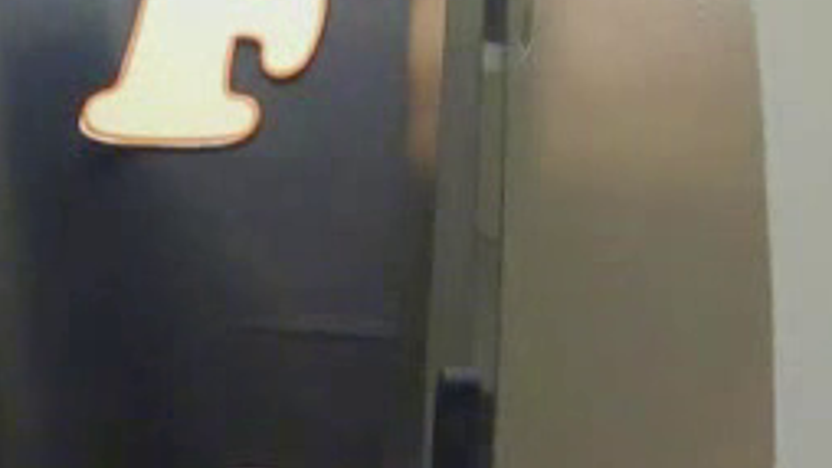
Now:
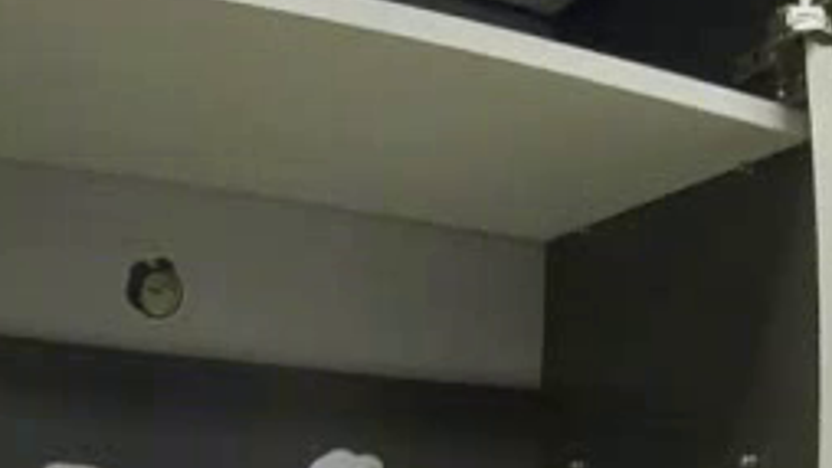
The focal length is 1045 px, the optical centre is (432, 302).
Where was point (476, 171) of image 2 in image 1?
out of view
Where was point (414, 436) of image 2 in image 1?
out of view
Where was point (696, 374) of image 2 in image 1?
out of view
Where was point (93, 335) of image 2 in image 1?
hidden
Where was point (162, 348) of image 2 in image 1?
hidden
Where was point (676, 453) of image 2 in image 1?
out of view
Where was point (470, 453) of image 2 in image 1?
out of view
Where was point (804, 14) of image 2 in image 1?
out of view
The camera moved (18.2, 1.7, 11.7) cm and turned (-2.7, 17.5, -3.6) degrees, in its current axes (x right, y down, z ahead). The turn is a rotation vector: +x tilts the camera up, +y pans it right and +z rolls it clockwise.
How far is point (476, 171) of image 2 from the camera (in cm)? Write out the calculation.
In image 1: out of view, so can't triangulate
Depth by eye ≈ 54.7 cm
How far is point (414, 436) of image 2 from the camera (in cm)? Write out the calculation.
In image 1: out of view, so can't triangulate
Depth by eye ≈ 64.9 cm
